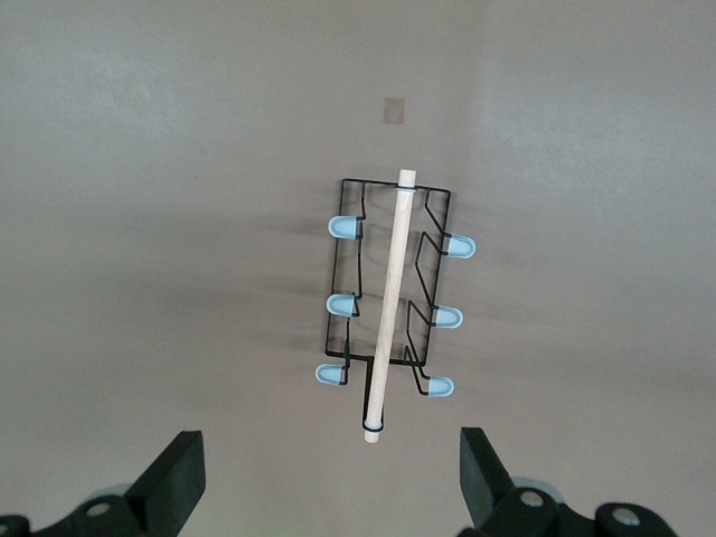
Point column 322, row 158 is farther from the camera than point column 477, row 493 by thirty-nine centimetres.
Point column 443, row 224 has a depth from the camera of fifty-three centimetres.
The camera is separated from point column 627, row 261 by fifty-three centimetres.
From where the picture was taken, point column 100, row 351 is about fifty-nine centimetres away.
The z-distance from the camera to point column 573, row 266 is fifty-four centimetres.
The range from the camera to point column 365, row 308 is fifty-six centimetres.
